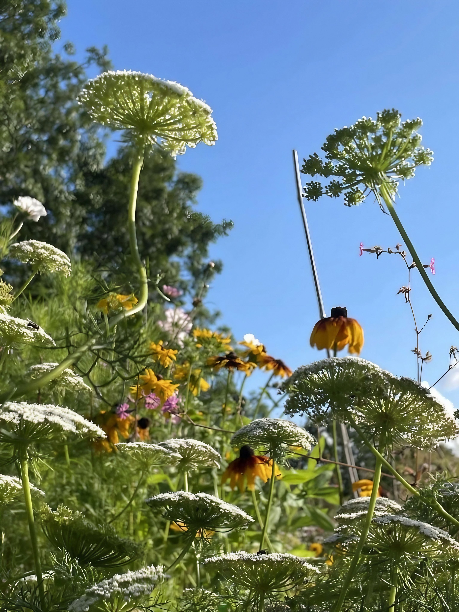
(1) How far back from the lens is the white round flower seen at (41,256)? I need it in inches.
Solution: 38.4 in.
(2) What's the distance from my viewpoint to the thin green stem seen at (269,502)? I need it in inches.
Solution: 37.2 in.
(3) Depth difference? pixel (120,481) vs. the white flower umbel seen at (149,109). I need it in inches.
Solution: 24.0 in.
